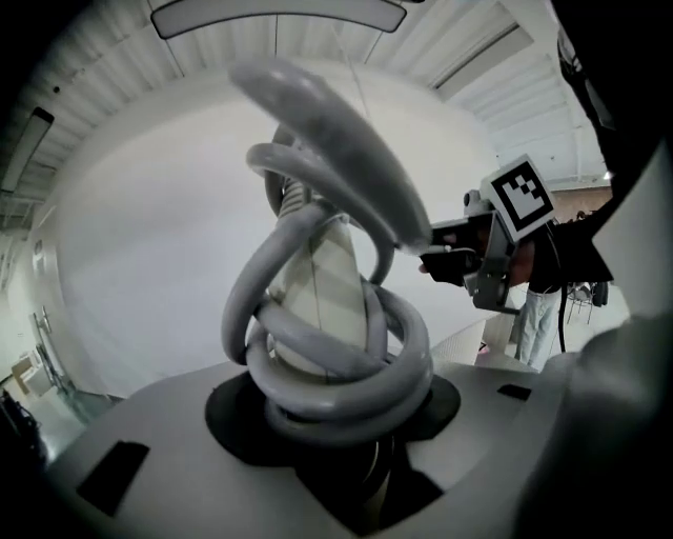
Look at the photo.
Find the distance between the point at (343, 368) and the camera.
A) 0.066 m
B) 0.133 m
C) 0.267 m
A)
